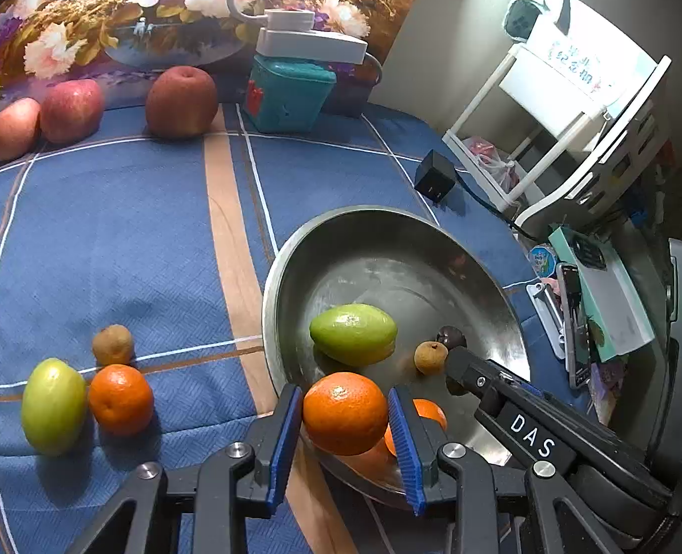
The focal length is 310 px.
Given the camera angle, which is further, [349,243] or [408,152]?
[408,152]

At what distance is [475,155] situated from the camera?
0.546 metres

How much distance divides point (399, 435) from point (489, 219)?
414 millimetres

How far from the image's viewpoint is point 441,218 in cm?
35.3

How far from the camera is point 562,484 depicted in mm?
51

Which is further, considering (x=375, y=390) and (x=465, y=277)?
(x=465, y=277)

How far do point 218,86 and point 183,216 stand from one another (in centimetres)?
21.6

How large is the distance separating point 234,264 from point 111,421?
0.426ft

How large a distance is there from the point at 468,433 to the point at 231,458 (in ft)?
0.658

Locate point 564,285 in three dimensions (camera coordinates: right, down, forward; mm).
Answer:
(280, 2, 310)

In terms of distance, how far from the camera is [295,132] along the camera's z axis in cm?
33.2

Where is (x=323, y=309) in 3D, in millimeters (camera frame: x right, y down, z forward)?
(-13, 23, 215)

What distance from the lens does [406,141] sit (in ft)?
1.467

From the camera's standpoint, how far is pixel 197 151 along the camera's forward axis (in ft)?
0.825

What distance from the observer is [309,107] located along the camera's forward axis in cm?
30.7

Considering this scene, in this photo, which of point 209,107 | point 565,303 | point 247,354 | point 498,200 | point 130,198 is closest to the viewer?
point 247,354

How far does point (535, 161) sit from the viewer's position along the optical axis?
70.3 cm

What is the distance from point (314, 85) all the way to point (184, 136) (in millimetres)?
142

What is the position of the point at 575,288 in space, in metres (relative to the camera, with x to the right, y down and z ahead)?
(0.314, 0.005, 0.324)

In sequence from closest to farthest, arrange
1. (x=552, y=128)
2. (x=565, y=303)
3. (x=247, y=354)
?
(x=247, y=354)
(x=565, y=303)
(x=552, y=128)

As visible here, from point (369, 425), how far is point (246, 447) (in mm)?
52

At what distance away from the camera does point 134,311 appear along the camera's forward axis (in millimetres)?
156

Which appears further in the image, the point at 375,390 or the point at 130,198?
the point at 130,198
